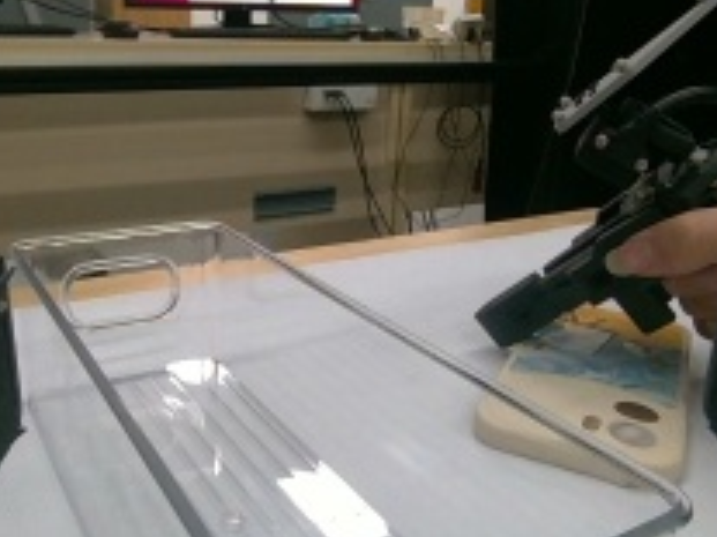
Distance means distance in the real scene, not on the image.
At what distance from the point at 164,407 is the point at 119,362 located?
0.113 feet

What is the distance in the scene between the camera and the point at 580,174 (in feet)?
5.443

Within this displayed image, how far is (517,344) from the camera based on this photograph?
15.64 inches

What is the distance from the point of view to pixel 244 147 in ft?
5.330

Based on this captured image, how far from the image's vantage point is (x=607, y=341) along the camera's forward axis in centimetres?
40.5

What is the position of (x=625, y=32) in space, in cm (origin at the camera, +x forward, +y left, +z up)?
(159.9, -54.7, 49.0)

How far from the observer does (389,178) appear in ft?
6.121

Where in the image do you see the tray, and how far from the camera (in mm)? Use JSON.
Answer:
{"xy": [323, 462], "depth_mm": 298}

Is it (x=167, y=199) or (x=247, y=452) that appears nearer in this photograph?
(x=247, y=452)

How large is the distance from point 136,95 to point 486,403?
138.7cm

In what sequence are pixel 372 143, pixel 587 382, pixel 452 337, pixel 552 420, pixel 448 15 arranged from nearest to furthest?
pixel 552 420 < pixel 587 382 < pixel 452 337 < pixel 372 143 < pixel 448 15

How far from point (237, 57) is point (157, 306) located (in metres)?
1.279

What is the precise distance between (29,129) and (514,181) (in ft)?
3.363

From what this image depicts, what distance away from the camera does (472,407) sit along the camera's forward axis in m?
0.217

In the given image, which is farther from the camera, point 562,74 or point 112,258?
point 562,74

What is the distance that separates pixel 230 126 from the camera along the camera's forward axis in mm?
1590

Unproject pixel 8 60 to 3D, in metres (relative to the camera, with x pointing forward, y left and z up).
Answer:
(1.283, 0.633, 0.376)

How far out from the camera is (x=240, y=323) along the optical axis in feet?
1.119

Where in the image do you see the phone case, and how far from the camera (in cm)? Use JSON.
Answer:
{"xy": [587, 400], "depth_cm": 34.4}
